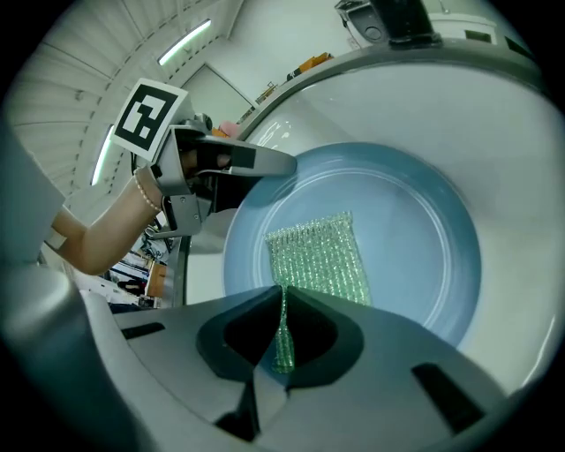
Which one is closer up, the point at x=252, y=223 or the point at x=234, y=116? the point at x=252, y=223
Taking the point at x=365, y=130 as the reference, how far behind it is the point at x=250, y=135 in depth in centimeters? 8 cm
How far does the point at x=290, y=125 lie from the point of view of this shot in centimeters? 21 cm
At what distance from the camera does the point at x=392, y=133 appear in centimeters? 11 cm
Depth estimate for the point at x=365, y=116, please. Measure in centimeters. 12 cm
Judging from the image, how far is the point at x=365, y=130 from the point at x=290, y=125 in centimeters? 13 cm
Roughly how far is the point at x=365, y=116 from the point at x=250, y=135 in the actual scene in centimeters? 19 cm
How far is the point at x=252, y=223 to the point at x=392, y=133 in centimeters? 19 cm
